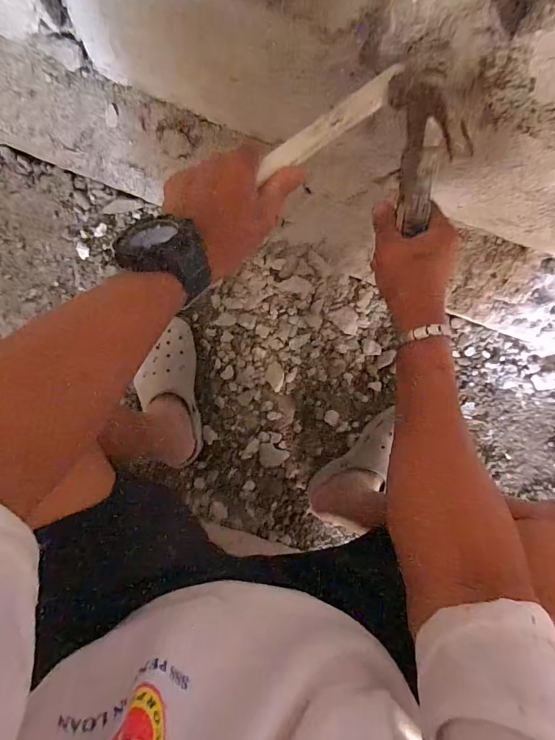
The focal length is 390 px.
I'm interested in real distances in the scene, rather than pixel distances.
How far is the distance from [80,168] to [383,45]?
1.422 ft

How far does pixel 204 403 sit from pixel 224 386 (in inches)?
1.76

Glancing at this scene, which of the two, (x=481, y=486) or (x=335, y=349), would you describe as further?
(x=335, y=349)

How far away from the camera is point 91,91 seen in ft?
1.671

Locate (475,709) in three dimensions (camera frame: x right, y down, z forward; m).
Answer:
(0.106, 0.181, 0.208)

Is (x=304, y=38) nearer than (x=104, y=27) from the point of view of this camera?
Yes

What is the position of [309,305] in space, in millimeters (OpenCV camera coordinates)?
(52, -104, 630)

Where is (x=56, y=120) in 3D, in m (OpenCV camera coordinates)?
(-0.295, -0.333, 0.521)

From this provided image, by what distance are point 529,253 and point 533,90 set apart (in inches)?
12.10

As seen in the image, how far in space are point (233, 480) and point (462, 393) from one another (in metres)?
0.430

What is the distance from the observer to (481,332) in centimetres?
67.0

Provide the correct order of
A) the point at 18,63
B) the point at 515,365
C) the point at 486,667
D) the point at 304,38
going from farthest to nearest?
the point at 515,365, the point at 18,63, the point at 304,38, the point at 486,667

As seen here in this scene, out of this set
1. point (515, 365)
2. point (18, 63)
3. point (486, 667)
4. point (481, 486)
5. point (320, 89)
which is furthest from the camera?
point (515, 365)

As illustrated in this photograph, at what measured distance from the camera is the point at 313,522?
2.330ft

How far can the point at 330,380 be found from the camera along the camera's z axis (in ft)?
2.217

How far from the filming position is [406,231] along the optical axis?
32.8 centimetres

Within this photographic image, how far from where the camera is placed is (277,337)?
25.19 inches

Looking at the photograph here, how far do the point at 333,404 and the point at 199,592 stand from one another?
1.415 feet

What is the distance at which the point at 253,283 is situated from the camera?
0.620 metres

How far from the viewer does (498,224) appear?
0.534 meters

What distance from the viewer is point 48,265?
2.006ft

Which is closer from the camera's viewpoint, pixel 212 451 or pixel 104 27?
pixel 104 27

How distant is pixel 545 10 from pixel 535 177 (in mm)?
195
